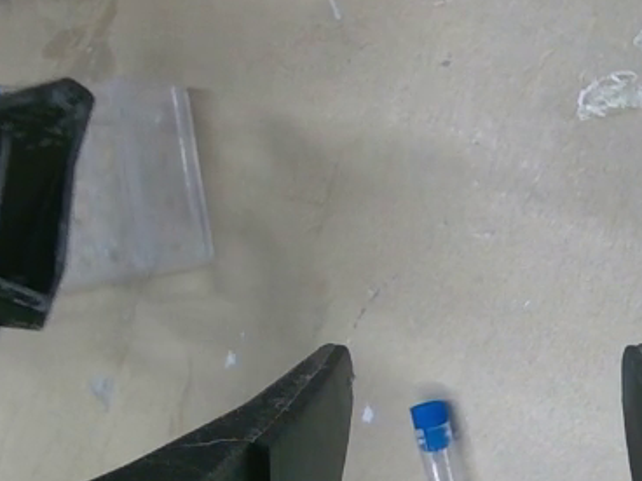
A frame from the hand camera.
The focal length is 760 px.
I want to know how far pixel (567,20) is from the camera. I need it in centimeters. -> 24.3 cm
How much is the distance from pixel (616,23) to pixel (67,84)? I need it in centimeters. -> 18.2 cm
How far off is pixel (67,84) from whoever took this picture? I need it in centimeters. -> 27.7 cm
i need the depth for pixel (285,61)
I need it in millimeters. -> 314 mm
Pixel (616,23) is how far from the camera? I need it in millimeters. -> 233 mm
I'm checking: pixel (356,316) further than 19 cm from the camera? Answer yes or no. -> Yes
